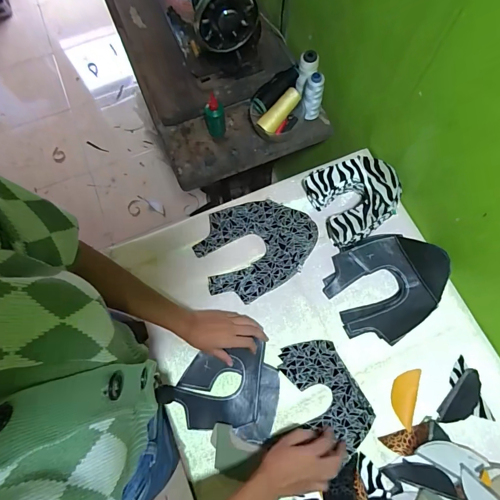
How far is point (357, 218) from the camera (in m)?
0.676
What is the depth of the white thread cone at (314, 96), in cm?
77.6
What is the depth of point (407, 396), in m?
0.624
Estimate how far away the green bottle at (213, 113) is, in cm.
77.3
